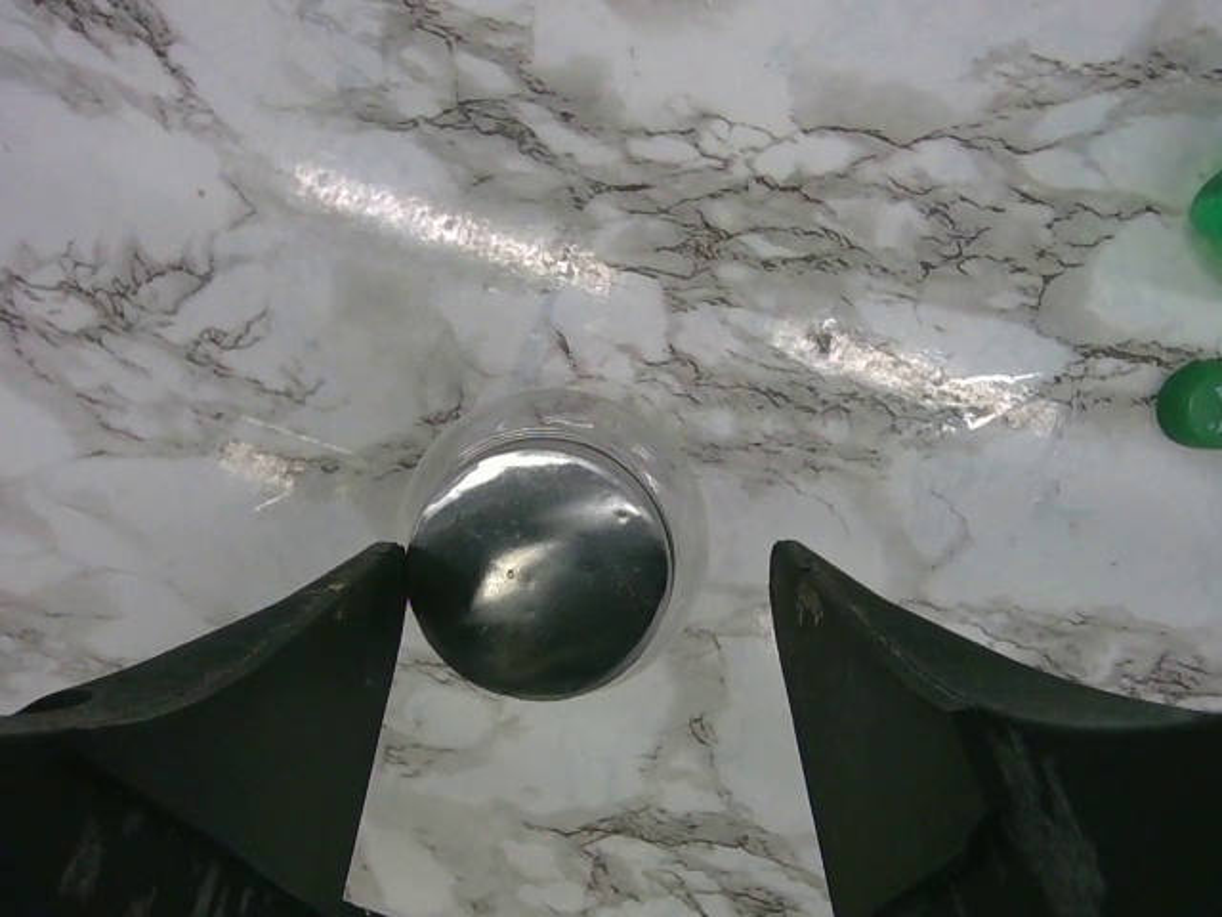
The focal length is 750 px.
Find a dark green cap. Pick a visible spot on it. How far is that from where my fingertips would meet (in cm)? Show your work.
Where the fingertips would meet: at (585, 561), depth ≈ 14.9 cm
Dark green cap: at (1190, 400), depth ≈ 24.8 cm
Ahead = object depth - fingertip depth = 24.8 - 14.9 = 9.9 cm
Right of the fingertips ≈ 19.9 cm
Down from the fingertips ≈ -4.1 cm
Distance = √(ahead² + right² + down²) = √(9.9² + 19.9² + (-4.1)²) = 22.6 cm
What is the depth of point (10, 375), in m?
0.278
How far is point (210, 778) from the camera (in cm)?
7.8
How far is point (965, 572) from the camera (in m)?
0.271
